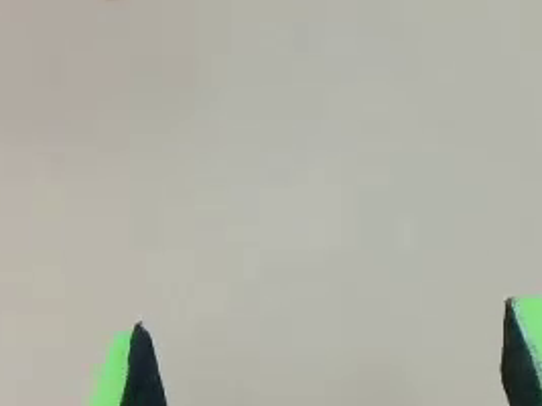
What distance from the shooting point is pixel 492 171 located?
0.48 meters

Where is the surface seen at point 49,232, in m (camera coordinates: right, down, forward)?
(-0.147, 0.021, 0.475)

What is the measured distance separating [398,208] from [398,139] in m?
0.05

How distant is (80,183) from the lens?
48.1cm

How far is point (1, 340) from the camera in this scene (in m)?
0.46

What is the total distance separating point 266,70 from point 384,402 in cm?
23.5

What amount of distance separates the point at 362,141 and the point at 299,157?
0.143 ft

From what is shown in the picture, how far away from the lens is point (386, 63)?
49.6 centimetres

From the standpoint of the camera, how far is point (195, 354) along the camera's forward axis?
0.46m

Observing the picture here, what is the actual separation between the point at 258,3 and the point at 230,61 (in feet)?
0.16

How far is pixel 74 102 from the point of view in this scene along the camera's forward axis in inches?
19.42

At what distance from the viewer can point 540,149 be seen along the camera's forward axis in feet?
1.58

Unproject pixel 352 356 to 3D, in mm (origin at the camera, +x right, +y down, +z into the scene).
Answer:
(51, 98, 458)

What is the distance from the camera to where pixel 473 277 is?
46.6cm

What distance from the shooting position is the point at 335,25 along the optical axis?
50.2 cm

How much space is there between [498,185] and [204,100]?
0.679ft

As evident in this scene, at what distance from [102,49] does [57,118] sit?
59mm

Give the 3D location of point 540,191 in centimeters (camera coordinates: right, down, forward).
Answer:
(18.3, -0.5, 47.7)
